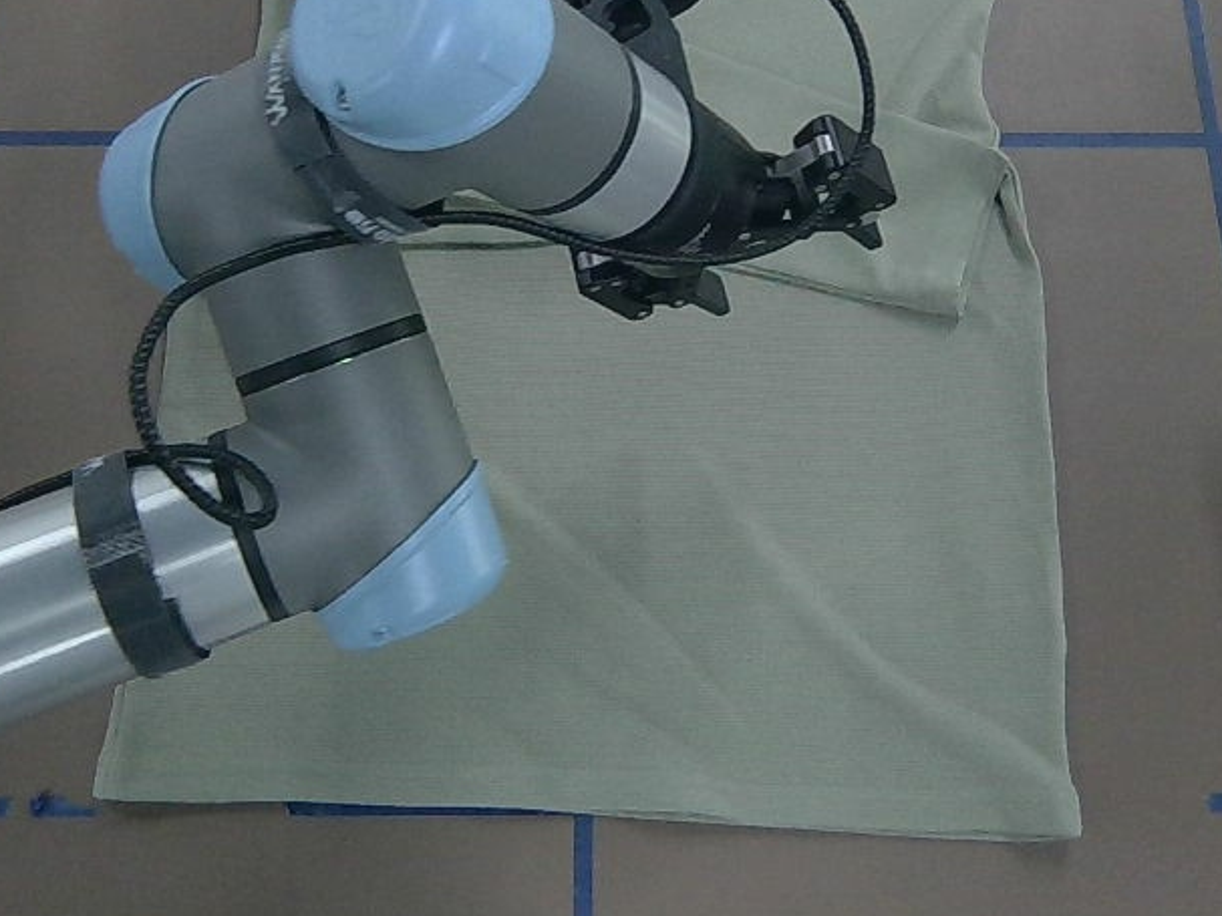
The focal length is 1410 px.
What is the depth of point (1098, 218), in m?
0.886
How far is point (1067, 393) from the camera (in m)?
0.844
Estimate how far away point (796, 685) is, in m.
0.782
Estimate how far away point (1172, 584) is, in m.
0.800
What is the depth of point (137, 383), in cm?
83.5
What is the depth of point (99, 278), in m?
0.860
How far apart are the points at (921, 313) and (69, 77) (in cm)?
56.1
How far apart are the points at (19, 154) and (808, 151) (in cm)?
54.5
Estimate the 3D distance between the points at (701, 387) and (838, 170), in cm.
26.9
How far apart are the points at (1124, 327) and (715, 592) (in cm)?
30.0
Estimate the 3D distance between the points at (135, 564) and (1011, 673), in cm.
49.9
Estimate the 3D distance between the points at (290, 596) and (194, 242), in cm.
13.5
